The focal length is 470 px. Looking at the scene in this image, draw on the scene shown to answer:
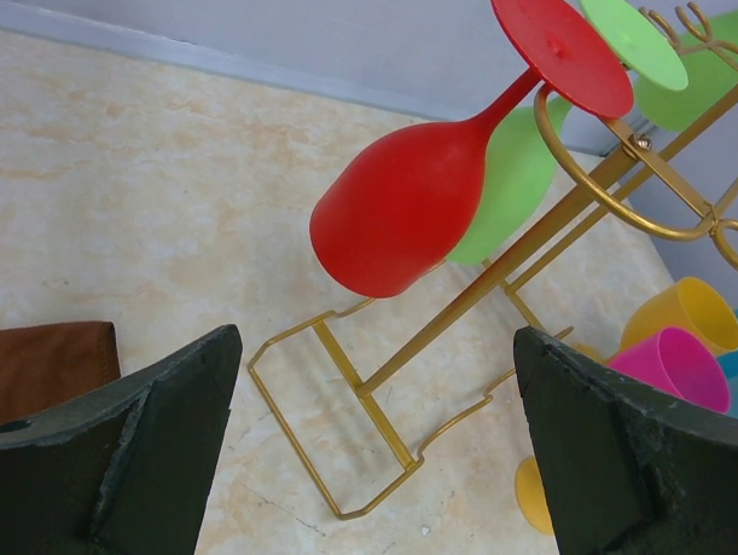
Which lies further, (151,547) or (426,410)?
(426,410)

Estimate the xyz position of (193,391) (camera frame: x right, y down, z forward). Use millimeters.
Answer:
(-42, 27, 114)

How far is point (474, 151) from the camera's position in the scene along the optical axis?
22.6cm

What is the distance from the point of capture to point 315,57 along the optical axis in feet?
2.097

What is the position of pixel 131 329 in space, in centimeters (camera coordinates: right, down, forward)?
(-19.7, 4.3, 39.1)

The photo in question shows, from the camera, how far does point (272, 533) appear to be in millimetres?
358

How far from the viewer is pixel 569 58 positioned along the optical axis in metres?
0.182

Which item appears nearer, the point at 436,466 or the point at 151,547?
the point at 151,547

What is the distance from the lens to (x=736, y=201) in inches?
29.74

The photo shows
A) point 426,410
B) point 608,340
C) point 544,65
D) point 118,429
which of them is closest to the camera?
point 118,429

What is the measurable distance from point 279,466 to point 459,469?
175 mm

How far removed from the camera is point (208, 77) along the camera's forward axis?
0.575 metres

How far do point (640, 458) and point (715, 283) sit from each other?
0.875 meters

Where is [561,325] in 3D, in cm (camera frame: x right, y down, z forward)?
(25.1, 6.3, 61.2)

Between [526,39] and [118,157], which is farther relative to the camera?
[118,157]

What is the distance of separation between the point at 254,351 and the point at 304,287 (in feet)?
0.288

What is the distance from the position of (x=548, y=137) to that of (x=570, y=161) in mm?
12

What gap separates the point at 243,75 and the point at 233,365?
55.9 cm

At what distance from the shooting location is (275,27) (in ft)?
1.943

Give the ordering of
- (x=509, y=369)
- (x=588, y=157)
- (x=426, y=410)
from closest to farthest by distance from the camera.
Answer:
1. (x=426, y=410)
2. (x=509, y=369)
3. (x=588, y=157)

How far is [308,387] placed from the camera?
1.406 ft

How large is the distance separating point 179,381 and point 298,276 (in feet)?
1.250

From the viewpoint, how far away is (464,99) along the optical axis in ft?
2.501
